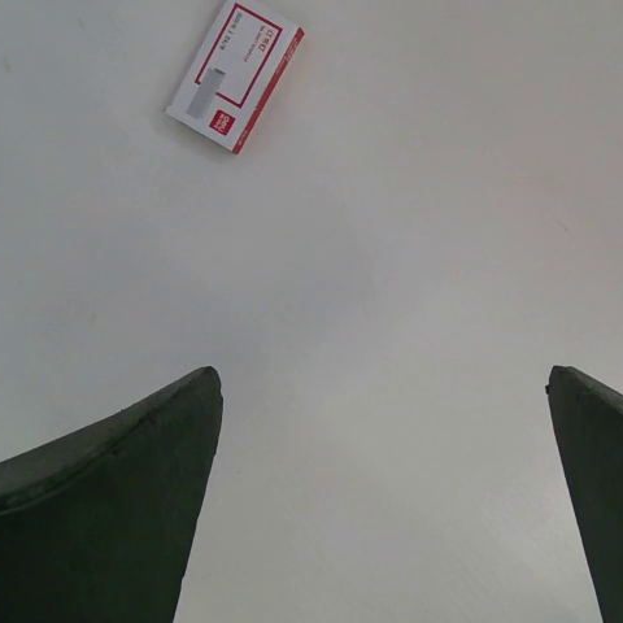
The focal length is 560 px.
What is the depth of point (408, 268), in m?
0.275
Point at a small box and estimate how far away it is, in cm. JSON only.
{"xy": [252, 39], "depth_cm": 26.7}
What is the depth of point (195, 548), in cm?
29.1
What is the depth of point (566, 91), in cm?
26.5
